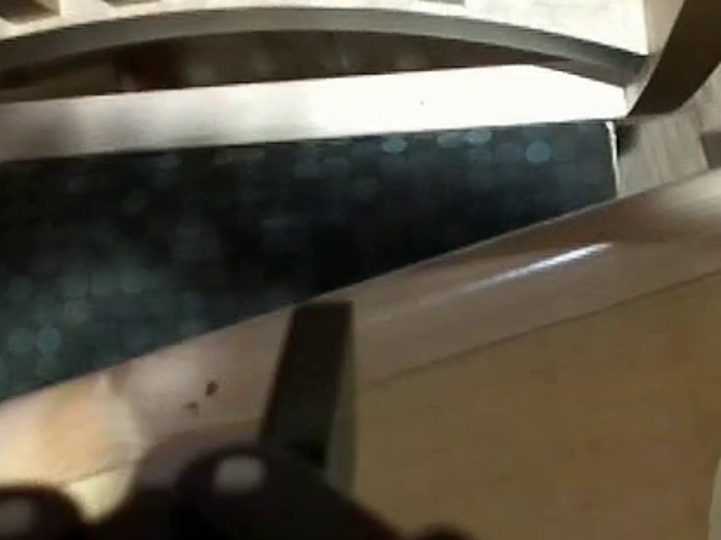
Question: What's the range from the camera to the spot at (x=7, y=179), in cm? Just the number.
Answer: 70.1

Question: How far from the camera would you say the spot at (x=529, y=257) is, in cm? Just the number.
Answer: 35.8

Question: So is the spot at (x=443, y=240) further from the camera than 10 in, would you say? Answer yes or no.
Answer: Yes

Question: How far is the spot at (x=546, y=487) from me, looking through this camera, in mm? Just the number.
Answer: 355

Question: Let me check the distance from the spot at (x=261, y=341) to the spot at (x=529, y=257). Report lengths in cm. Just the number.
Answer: 8.0

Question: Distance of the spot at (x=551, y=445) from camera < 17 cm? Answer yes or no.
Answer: No

